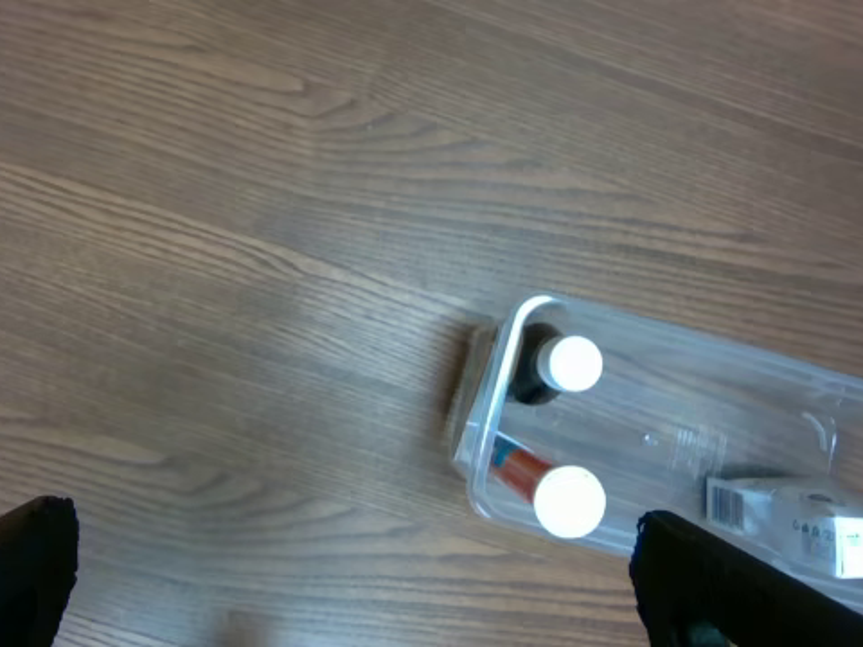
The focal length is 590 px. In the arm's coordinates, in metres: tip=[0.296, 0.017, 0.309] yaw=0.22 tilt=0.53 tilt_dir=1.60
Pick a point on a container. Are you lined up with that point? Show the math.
Container: at (703, 407)
Where the gripper would land: (302, 404)
Offset right in the image: about 0.301 m
Offset up in the image: about -0.002 m
Image right, in the arm's axes = (cos(yaw), sin(yaw)) = (cos(0.22), sin(0.22)) = (0.976, 0.218)
Image up, in the arm's axes = (-sin(yaw), cos(yaw)) = (-0.218, 0.976)
Move = offset right * image right + offset up * image up = 0.301 * (0.976, 0.218) + (-0.002) * (-0.218, 0.976) = (0.294, 0.064) m
Goal = tip + move = (0.296, 0.017) + (0.294, 0.064) = (0.590, 0.081) m
Distance to move = sqrt(0.294^2 + 0.064^2) = 0.301 m
Lined up (within 0.02 m)? 0.301 >= 0.02, so no
